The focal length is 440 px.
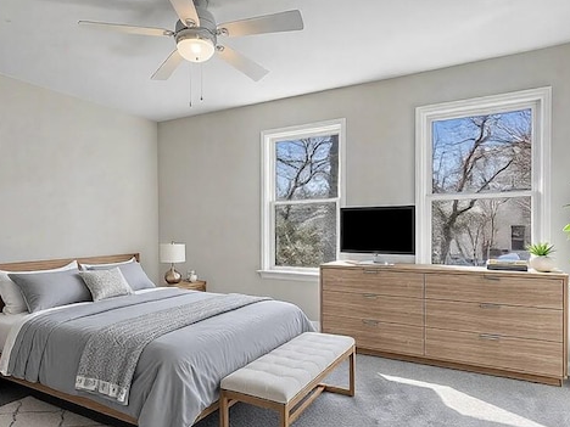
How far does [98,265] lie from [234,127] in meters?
2.23

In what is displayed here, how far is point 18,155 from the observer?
404 centimetres

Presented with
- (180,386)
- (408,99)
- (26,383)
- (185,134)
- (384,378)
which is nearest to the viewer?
(180,386)

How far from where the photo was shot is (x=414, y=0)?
2931 millimetres

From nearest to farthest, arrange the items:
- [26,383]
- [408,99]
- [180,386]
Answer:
[180,386] < [26,383] < [408,99]

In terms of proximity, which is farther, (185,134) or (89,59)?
(185,134)

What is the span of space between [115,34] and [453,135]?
3.10 metres

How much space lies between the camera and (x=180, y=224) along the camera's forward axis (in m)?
5.58

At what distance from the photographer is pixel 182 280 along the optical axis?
530 cm

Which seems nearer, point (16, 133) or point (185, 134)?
point (16, 133)

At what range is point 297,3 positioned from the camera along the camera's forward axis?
9.62 ft

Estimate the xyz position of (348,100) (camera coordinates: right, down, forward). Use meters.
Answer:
(0.66, -1.17, 4.61)

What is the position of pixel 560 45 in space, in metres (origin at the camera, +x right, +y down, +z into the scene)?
(2.24, -1.36, 3.73)

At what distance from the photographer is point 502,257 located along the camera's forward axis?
3.98 meters

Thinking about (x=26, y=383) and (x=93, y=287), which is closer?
(x=26, y=383)

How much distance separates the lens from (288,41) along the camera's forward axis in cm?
349

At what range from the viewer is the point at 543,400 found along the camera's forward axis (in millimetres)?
3170

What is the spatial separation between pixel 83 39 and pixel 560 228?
4.09 m

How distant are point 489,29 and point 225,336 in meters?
2.94

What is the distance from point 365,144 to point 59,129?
10.3 ft

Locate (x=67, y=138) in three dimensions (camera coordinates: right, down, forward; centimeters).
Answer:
(-228, -79, 450)

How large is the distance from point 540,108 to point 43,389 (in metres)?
4.48

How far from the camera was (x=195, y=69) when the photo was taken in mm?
4028
